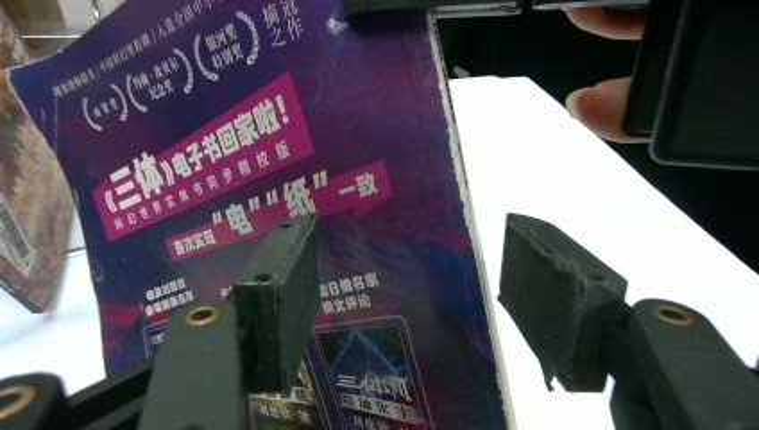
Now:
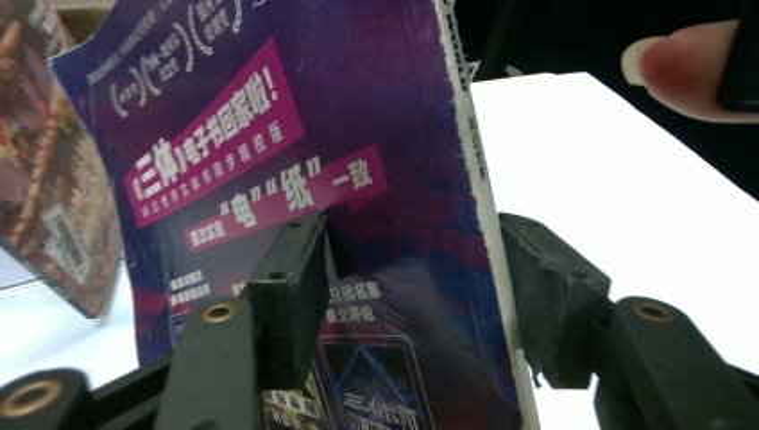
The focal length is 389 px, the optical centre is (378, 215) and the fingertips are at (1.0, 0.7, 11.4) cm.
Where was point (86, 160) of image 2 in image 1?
[28, 147]
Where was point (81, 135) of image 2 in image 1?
[22, 120]
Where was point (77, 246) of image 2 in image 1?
[22, 237]
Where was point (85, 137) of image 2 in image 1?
[26, 123]
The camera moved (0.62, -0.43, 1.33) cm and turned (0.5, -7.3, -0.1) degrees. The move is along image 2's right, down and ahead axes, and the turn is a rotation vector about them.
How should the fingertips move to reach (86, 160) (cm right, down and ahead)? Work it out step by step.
Same point in image 1: (28, 147)
Lens distortion: small
With the camera's turn undone = (28, 147) rotated by (-0.5, 7.3, 0.1) degrees = (109, 156)
Disparity in x = 109 - 86 = 23 px
Pixels from centre = 109 - 378 = -269 px
Depth = (focal length × move right - pixels from centre × move ahead) / disparity = (389 × 0.62 - (-269) × 1.33) / 23 = (241.18 - (-357.77)) / 23 = 598.95 / 23 = 26.0 cm
Right of the camera ≈ -19.7 cm
Down from the camera ≈ -3.8 cm
From the fingertips = (right, down, depth) - fingertips = (-19.7, -3.8, 26.0) - (1.0, 0.7, 11.4) = (-20.7, -4.5, 14.6) cm
Between the fingers? no
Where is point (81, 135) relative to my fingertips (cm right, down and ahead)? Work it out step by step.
Same point in image 1: (22, 120)
Lens distortion: small
With the camera's turn undone = (22, 120) rotated by (-0.5, 7.3, 0.1) degrees = (105, 132)
Disparity in x = 105 - 81 = 24 px
Pixels from centre = 105 - 378 = -273 px
Depth = (focal length × move right - pixels from centre × move ahead) / disparity = (389 × 0.62 - (-273) × 1.33) / 24 = (241.18 - (-363.09)) / 24 = 604.27 / 24 = 25.2 cm
Right of the camera ≈ -19.5 cm
Down from the camera ≈ -5.3 cm
From the fingertips = (right, down, depth) - fingertips = (-19.5, -5.3, 25.2) - (1.0, 0.7, 11.4) = (-20.5, -6.0, 13.8) cm
Between the fingers? no
